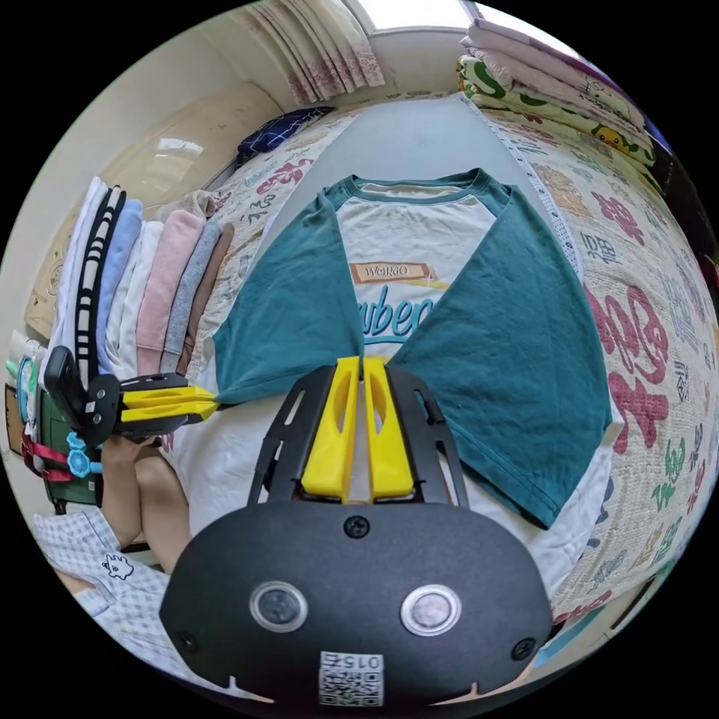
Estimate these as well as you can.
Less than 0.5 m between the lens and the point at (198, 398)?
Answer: Yes
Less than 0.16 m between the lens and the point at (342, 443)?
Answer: Yes
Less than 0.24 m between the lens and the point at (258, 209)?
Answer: No
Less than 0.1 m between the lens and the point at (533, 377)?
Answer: No
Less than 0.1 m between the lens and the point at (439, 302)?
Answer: No
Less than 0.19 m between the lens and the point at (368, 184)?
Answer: No
